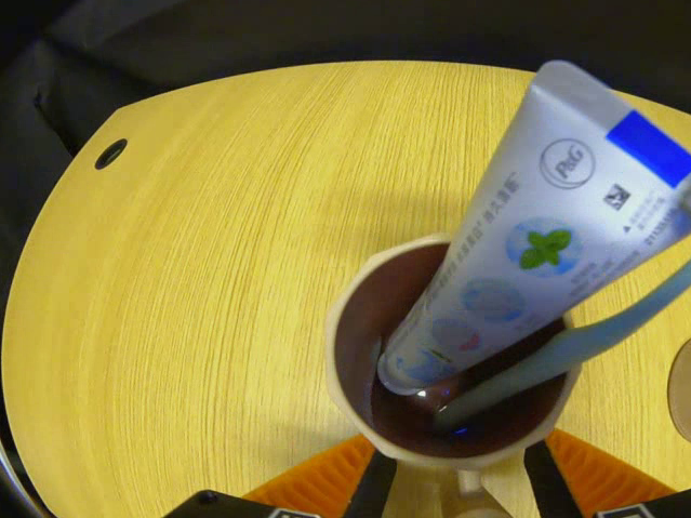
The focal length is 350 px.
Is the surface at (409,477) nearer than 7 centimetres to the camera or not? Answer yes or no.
No.
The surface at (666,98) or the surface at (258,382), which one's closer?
The surface at (258,382).
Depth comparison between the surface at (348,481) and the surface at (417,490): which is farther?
The surface at (417,490).
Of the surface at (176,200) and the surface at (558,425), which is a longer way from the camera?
The surface at (176,200).
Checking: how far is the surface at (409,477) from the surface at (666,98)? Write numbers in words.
Fifty-eight centimetres.
